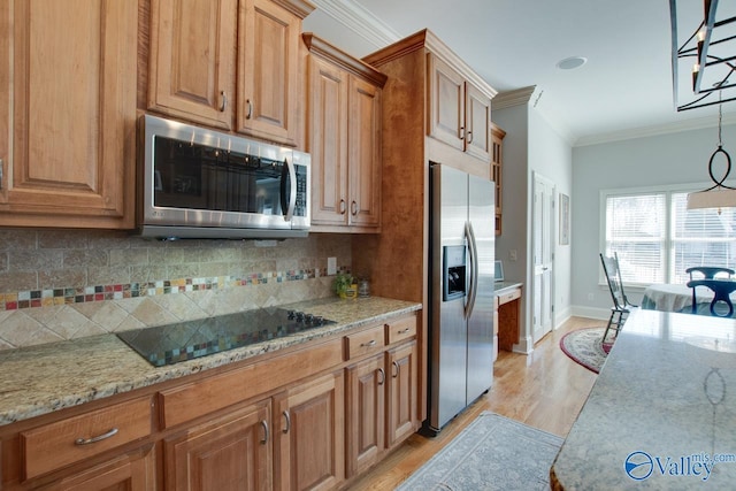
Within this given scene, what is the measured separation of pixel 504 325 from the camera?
4.26 m

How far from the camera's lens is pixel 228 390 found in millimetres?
1327

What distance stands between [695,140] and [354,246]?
5.69m

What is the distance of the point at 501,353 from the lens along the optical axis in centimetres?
416

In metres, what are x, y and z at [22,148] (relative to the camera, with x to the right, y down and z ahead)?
(-1.09, -0.31, 1.12)

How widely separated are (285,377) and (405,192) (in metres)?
1.37

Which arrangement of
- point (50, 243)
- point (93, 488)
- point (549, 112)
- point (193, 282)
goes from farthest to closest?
point (549, 112)
point (193, 282)
point (50, 243)
point (93, 488)

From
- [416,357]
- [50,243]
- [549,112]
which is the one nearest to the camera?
[50,243]

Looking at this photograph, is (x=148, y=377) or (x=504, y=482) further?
(x=504, y=482)

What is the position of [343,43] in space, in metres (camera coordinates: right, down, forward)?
(-0.19, -1.55, 2.72)

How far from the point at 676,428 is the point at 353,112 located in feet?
6.91

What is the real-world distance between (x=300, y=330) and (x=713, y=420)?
1.38 metres

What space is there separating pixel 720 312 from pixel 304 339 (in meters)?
3.75

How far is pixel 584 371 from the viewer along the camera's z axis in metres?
3.61

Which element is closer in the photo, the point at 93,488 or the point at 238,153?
the point at 93,488

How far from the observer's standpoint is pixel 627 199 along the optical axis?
5.72 meters

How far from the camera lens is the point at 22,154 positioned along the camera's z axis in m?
1.12

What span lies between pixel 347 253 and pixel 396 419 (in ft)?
3.84

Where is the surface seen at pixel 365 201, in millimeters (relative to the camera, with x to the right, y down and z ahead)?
(-19, -289, 2350)

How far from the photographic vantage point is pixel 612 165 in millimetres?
5809

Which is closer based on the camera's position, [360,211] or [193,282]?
[193,282]

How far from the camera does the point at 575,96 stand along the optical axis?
440 cm

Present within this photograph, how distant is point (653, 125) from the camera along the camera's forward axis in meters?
5.40
